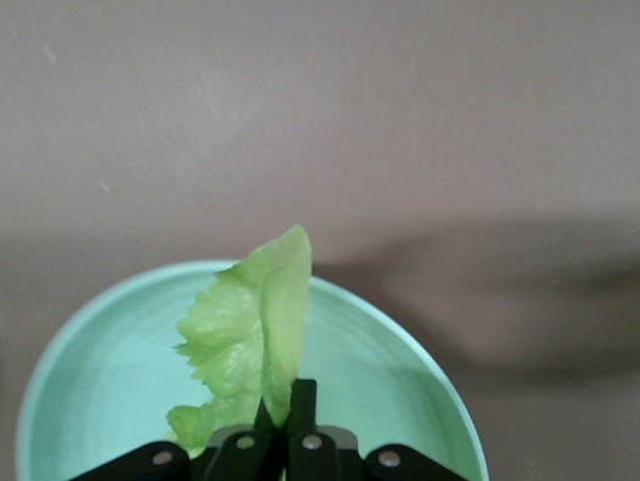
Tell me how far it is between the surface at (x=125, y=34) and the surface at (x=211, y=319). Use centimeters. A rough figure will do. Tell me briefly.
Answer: The Euclidean distance from the surface at (x=125, y=34) to the surface at (x=211, y=319) measures 13 cm.
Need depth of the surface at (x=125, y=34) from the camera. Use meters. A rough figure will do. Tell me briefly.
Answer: The z-distance from the camera to the surface at (x=125, y=34) is 0.20 m.
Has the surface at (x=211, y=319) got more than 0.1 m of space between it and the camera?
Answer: yes
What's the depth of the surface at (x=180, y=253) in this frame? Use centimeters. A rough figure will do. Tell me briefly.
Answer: The distance from the camera to the surface at (x=180, y=253) is 21 cm.
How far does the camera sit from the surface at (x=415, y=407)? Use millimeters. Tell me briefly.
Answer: Measured from the camera, the surface at (x=415, y=407) is 195 mm away.
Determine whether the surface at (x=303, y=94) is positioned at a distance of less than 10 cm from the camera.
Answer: no
